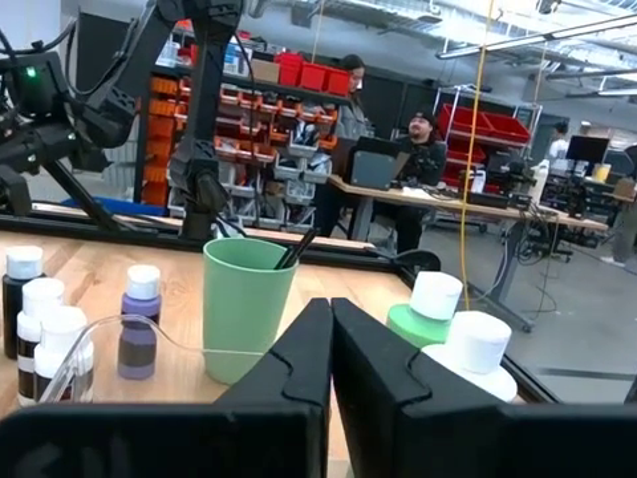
I need to know: is the point at (331, 100) nearer the camera than the point at (203, 201) is? Answer in JSON. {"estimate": false}
I need to know: is the point at (470, 337) nearer the camera than the point at (389, 211) is? Answer in JSON. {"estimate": true}
I need to know: is the point at (36, 102) nearer the camera than the point at (591, 365) is? Answer in JSON. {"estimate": true}
Checking: how far is the point at (317, 337) from my camera right now, in inches? Answer in JSON. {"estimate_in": 3.2}
